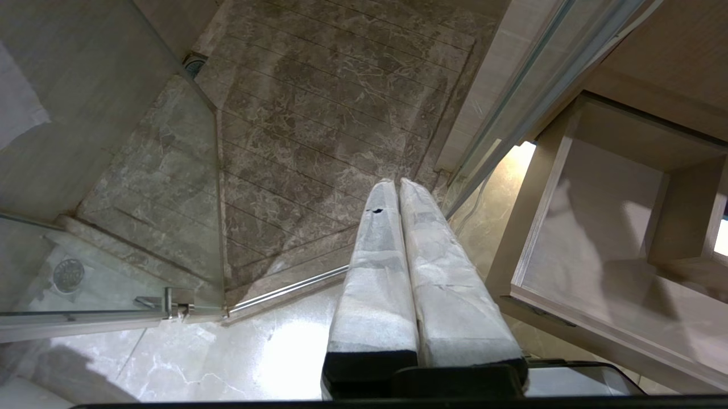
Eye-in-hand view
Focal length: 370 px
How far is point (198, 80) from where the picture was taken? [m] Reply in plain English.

About 0.915 m from the camera.

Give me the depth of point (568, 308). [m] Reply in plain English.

About 0.499 m from the camera.

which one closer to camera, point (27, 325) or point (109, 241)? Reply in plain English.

Point (27, 325), I think.

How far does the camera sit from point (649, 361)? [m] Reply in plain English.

0.511 m or so.

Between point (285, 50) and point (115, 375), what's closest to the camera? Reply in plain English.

Should be point (115, 375).

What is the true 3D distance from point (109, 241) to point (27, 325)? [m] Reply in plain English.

Estimated: 0.479 m.

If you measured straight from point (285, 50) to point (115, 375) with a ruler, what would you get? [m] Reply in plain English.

Roughly 0.835 m in a straight line.

